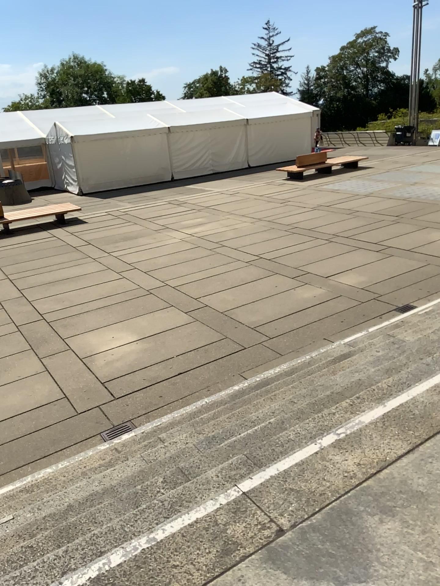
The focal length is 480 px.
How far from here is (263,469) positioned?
2.27m

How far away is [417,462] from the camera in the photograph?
7.07ft

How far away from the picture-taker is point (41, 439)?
447 centimetres

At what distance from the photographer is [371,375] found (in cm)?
345

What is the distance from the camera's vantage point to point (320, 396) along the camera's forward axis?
3.37 m

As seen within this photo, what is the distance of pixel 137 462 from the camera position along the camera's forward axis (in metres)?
3.12

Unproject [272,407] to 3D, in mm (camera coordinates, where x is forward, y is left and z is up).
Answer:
(3475, -385, -867)

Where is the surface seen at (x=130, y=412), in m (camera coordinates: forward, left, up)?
(4.88, 0.89, -1.26)

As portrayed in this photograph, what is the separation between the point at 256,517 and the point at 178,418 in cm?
232

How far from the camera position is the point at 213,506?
2.02 m

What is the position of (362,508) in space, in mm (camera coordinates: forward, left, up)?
(1944, -573, -889)

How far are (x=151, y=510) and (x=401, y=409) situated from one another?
1.37m

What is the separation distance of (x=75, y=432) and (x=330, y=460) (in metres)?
3.05

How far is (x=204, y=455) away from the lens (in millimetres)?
2773

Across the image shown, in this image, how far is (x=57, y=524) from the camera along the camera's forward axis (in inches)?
96.0
